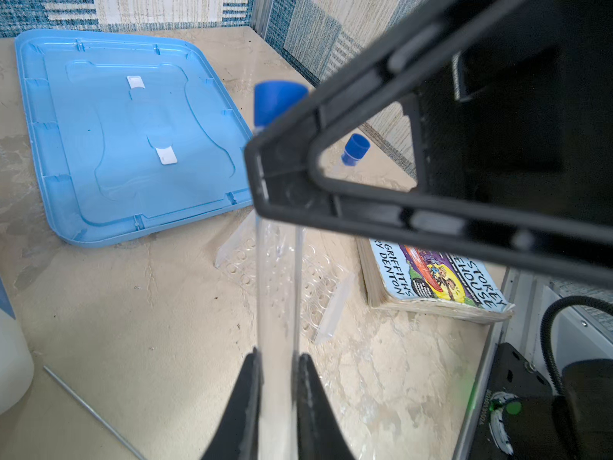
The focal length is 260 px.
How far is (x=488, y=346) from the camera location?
0.371 meters

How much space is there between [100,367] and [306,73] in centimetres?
64.9

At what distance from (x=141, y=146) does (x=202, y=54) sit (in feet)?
0.741

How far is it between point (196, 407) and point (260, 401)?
0.175m

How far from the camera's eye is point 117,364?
197mm

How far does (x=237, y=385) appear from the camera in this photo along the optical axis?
0.252 ft

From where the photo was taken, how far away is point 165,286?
9.42 inches

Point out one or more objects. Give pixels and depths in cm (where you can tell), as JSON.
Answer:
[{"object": "clear plastic rack", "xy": [316, 290]}, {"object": "clear blue-capped test tube", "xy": [278, 286]}, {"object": "worktop", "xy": [151, 318], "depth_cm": 22.1}]

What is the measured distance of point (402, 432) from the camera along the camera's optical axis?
0.876 ft

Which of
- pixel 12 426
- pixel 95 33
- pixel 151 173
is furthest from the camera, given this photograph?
pixel 95 33

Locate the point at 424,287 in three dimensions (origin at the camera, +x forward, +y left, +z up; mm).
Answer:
(335, -142, -66)

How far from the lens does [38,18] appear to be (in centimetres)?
34.0

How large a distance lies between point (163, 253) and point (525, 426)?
38.8 cm

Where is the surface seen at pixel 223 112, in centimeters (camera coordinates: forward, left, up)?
(38.2, 13.0, 17.0)

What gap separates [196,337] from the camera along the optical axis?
23.0 centimetres

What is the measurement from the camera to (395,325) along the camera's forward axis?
1.071 ft

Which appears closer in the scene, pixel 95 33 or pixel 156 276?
pixel 156 276

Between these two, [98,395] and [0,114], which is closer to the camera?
[98,395]
